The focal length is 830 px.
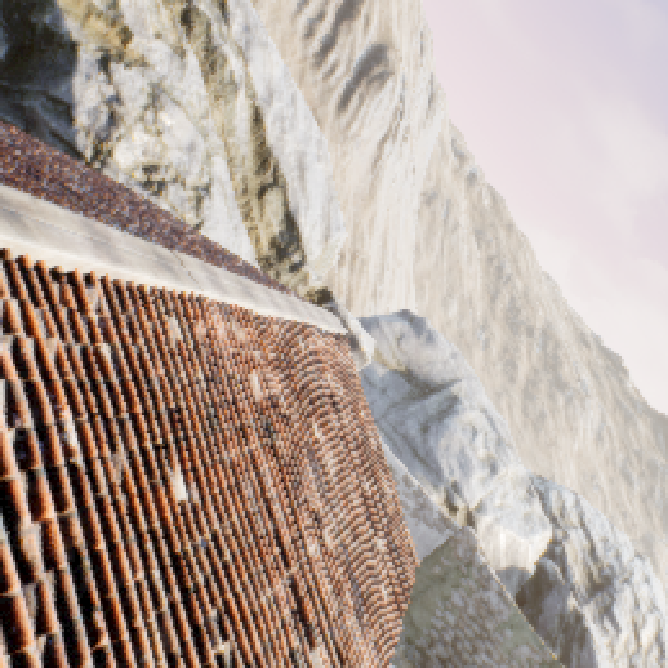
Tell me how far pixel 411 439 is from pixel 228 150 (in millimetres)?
9449

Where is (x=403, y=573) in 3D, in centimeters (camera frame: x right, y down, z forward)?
(114, 363, 1258)

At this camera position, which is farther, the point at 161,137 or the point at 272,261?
the point at 272,261

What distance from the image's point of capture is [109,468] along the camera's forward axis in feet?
15.2

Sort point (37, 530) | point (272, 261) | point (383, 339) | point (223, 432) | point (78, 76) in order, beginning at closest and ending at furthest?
point (37, 530)
point (223, 432)
point (78, 76)
point (272, 261)
point (383, 339)

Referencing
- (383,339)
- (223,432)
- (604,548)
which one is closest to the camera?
(223,432)

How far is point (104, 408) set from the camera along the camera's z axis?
4.84 metres

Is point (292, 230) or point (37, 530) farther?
point (292, 230)

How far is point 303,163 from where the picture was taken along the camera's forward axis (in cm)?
2161

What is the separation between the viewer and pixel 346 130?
1798 inches

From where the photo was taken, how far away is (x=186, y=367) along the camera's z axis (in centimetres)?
632

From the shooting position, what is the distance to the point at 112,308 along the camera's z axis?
17.8 feet

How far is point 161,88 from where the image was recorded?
16.8m

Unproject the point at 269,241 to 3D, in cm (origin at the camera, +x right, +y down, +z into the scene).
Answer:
(-138, -225, 2046)

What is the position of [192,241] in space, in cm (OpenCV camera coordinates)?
(-173, -121, 1118)

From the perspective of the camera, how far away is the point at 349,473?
10.9 metres

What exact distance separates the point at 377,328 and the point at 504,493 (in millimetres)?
6513

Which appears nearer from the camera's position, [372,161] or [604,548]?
[604,548]

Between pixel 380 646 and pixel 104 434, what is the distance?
574 cm

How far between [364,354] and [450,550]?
5696 mm

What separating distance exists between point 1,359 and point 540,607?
23.1 metres

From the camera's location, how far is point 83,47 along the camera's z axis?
49.9 feet

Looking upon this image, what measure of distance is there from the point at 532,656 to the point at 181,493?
60.6 feet
